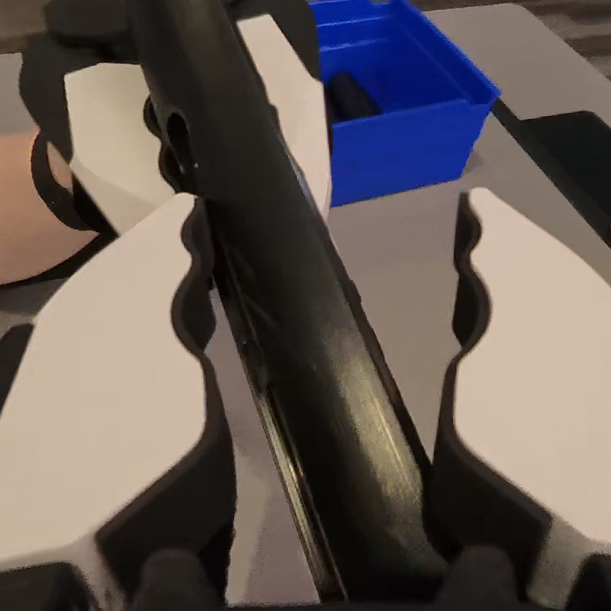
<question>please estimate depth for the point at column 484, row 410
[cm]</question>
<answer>7.8 centimetres</answer>
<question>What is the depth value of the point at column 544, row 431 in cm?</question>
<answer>7.5 centimetres</answer>
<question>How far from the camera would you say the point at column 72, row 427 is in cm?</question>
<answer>7.9 centimetres</answer>
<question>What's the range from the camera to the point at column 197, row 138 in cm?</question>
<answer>13.4 centimetres</answer>
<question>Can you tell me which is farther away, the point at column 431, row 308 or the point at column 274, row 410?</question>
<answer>the point at column 431, row 308</answer>
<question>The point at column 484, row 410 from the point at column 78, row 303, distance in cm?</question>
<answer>6.4 centimetres</answer>
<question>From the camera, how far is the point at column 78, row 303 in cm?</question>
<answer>9.8 centimetres</answer>
